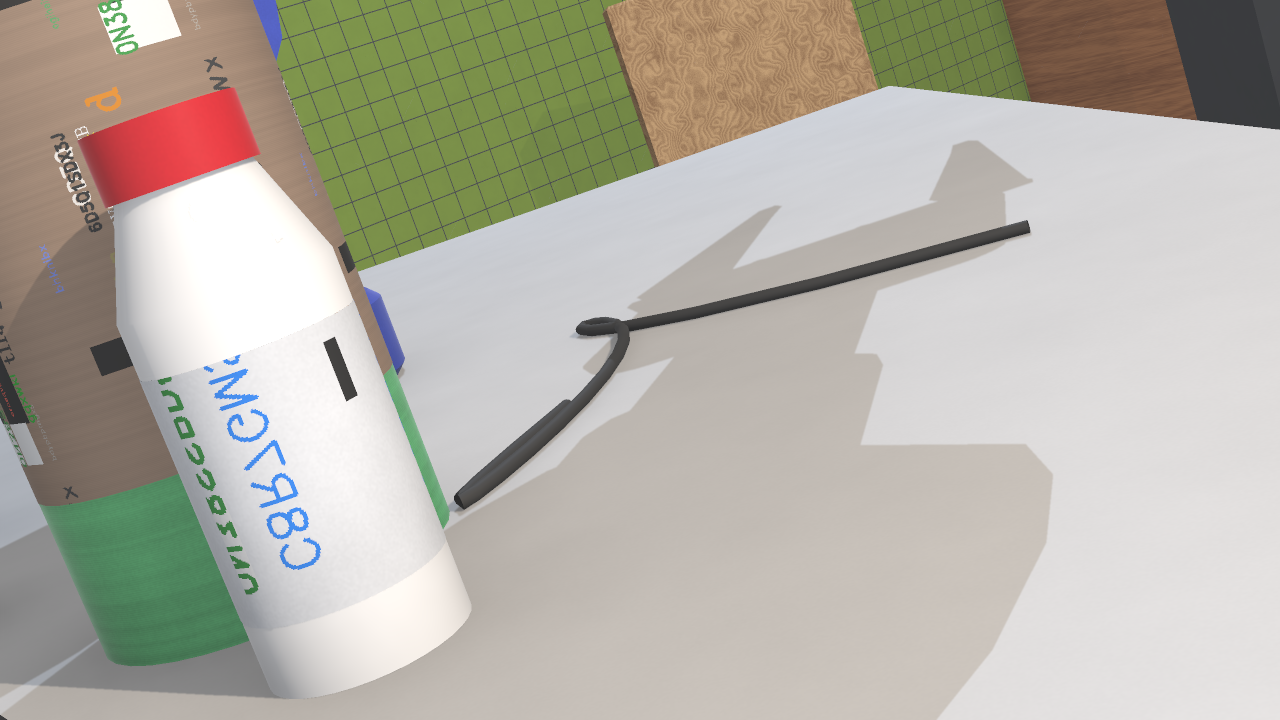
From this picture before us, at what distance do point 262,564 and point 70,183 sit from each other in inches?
3.69

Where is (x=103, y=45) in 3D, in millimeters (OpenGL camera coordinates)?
(-110, 64, -320)

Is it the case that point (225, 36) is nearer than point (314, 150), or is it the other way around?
point (225, 36)

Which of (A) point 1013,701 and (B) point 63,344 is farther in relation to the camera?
(B) point 63,344

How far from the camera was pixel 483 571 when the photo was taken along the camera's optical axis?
33.2cm

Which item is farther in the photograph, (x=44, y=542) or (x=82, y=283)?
(x=44, y=542)

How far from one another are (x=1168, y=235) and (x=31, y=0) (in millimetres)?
281

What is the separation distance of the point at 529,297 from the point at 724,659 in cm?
45.9

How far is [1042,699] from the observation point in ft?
0.658

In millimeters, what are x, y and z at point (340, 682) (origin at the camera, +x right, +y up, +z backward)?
(-56, -60, -291)

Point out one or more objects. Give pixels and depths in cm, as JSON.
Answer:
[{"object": "bottle", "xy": [272, 404], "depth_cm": 28.0}]

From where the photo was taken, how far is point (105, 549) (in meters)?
0.342

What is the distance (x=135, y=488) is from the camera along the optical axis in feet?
1.096

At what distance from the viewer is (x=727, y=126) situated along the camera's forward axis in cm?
246.1

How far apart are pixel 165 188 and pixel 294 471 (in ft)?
0.182

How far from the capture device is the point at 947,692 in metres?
0.211

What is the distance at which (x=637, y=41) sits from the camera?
95.64 inches

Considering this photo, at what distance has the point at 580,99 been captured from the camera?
3.429 meters
